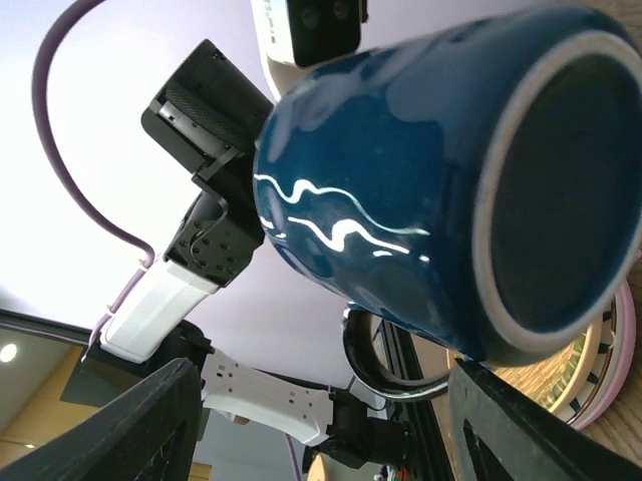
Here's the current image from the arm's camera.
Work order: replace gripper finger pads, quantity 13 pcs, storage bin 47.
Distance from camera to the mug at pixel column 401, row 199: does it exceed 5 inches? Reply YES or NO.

NO

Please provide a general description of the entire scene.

A glossy blue mug is held up close to the camera, with its unglazed rim and dark base facing right. Behind it, a black and white robotic arm with a purple cable extends across a plain pale background. The dark fingers of a gripper appear along the lower edge, and round woven and pink-rimmed items rest on a wooden surface at the right.

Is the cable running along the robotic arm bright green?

No, it is purple.

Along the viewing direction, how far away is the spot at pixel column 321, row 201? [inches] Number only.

3.9

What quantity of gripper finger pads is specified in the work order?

The work order specifies 13 pcs.

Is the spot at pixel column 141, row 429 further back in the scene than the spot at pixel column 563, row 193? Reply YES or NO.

NO

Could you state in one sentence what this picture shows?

The picture shows a shiny blue mug near the camera, with a black and white robotic arm behind it and dark gripper fingers at the bottom edge.

